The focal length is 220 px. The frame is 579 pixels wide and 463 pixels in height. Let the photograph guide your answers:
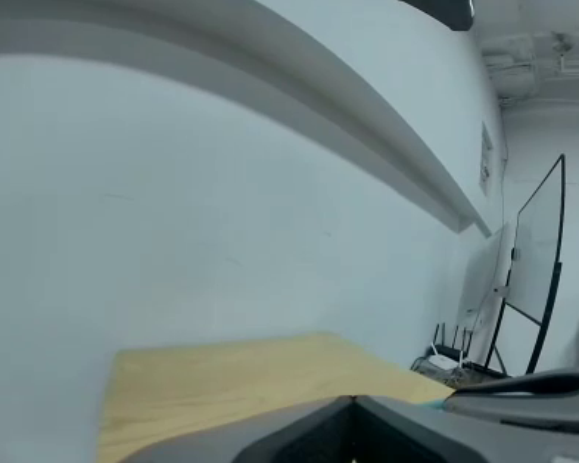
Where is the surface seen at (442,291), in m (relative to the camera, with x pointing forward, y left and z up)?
(1.261, -1.054, -0.386)

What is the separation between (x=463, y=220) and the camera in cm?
133.4

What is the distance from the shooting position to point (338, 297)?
0.730m

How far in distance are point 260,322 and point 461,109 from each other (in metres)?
1.416

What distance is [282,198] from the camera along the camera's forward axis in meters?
0.616

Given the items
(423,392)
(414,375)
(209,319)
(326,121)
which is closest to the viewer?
(423,392)

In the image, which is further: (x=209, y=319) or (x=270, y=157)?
(x=270, y=157)

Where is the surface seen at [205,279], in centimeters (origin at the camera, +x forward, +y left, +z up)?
(51.5, 19.9, -10.6)

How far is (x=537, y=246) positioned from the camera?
805mm

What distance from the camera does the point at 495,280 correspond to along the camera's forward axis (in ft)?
4.649

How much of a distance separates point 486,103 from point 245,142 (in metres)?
1.974

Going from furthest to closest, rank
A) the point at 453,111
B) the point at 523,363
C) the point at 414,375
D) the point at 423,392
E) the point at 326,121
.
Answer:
the point at 523,363
the point at 453,111
the point at 326,121
the point at 414,375
the point at 423,392

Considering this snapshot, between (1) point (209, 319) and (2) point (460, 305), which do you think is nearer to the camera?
(1) point (209, 319)

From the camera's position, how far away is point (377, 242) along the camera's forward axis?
836 millimetres

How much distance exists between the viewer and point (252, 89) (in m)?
0.560

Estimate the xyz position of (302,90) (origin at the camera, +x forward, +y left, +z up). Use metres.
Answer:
(0.632, -0.024, 0.417)

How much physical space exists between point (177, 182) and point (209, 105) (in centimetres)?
19.4

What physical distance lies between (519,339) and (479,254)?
875mm

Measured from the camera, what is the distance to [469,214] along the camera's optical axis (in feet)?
4.143

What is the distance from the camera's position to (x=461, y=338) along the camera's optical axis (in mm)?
1159

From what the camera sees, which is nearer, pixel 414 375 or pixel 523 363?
pixel 414 375

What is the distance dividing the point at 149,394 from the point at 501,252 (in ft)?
7.957

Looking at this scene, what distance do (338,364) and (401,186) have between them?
0.794 metres
